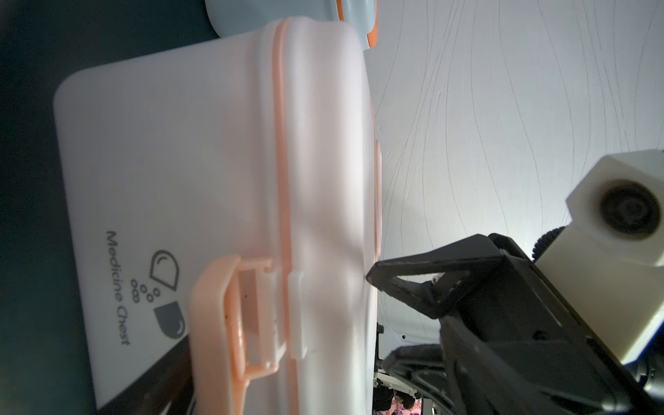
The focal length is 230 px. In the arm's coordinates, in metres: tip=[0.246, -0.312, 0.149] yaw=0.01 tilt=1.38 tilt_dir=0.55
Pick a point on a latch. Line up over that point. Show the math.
Latch: at (222, 315)
Going straight down, the gripper lands at: (172, 316)
Offset right in the image ≈ -0.036 m, ignoring height (the point only appears right of the landing spot because of the viewpoint)
Offset up in the image ≈ 0.018 m
Image right, in the arm's axes = (cos(yaw), sin(yaw)) = (cos(0.01), sin(0.01)) = (1.000, 0.010)
Image up, in the arm's axes = (-sin(yaw), cos(yaw)) = (-0.010, 1.000)
Move = offset right × image right + offset up × image up = -0.036 × (1.000, 0.010) + 0.018 × (-0.010, 1.000) = (-0.036, 0.018) m
Target = tip + move = (0.246, -0.312) + (-0.036, 0.018) = (0.210, -0.294) m
Distance to move = √((-0.036)² + 0.018²) = 0.040 m
Lined up already (within 0.02 m)? 0.040 ≥ 0.02, so no
